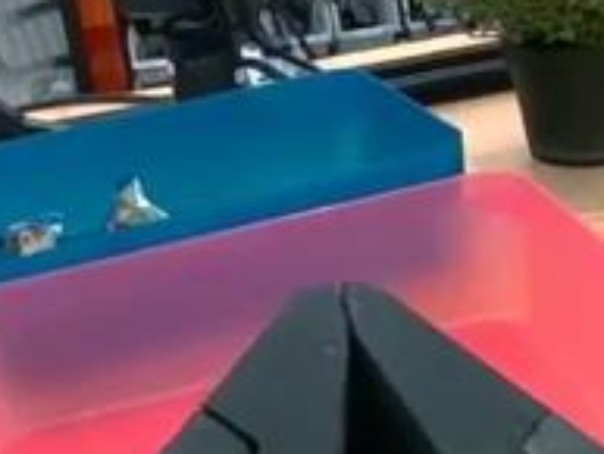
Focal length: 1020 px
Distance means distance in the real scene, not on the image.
(1) What is the direct line distance between pixel (496,452) and pixel (417,417)?
Solution: About 0.7 centimeters
(2) Of the two, pixel (73,23) and pixel (348,330), which is closest to the camera?
Solution: Pixel (348,330)
(3) How far does the camera sit from pixel (483,414)?
Solution: About 7.6 centimeters
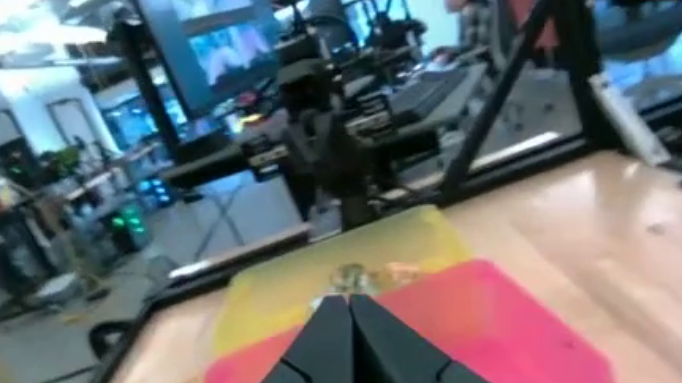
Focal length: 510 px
(4) What is the direct line distance between pixel (40,116) and pixel (467,377)?
Solution: About 588.3 centimeters
(5) Of the two, pixel (638,111) and pixel (257,68), which is closest to the camera?
Solution: Pixel (638,111)
(6) How far does the camera sit from pixel (81,70)?
Solution: About 523.2 centimeters
